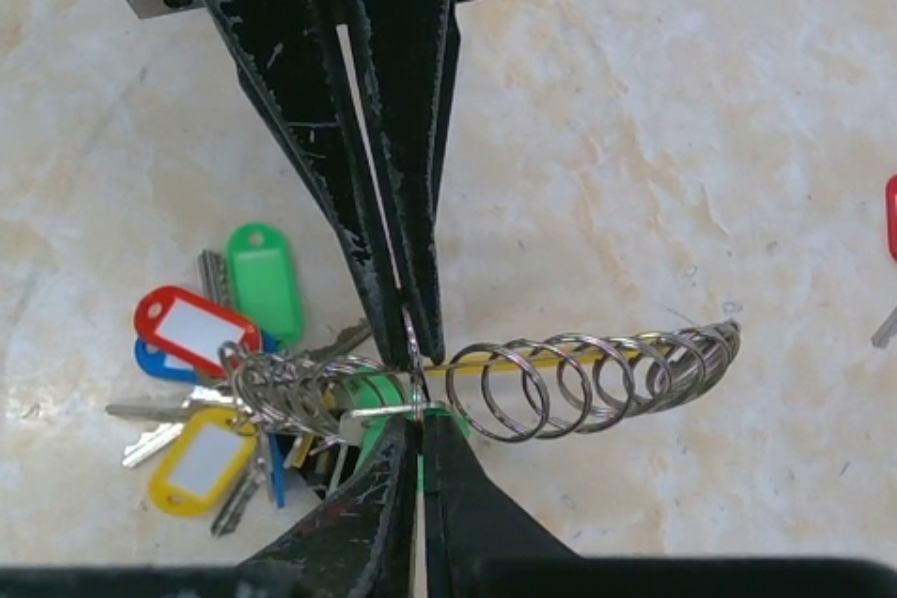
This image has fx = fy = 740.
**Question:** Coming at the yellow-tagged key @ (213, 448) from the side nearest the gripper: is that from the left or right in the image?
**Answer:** right

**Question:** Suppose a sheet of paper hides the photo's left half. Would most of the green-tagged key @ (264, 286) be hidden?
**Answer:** yes

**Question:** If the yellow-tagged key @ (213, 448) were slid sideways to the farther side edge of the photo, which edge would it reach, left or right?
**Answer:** right

